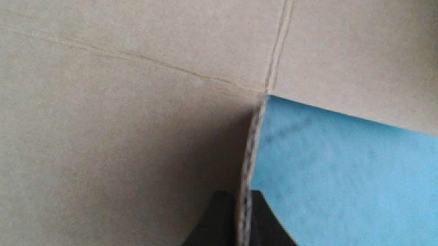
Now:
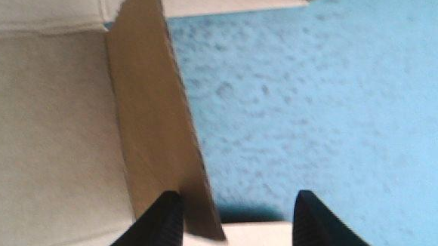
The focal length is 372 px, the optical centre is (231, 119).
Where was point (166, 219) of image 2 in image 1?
on the gripper
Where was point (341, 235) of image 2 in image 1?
on the gripper
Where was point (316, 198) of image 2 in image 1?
on the gripper
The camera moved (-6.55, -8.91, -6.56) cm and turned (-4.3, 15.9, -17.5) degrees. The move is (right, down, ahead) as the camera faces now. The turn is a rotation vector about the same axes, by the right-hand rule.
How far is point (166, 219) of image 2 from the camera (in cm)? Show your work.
In image 1: it moves with the camera, so can't triangulate
Depth by eye ~ 9.8 cm
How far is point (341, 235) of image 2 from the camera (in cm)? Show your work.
In image 1: it moves with the camera, so can't triangulate
Depth by eye ~ 9.0 cm
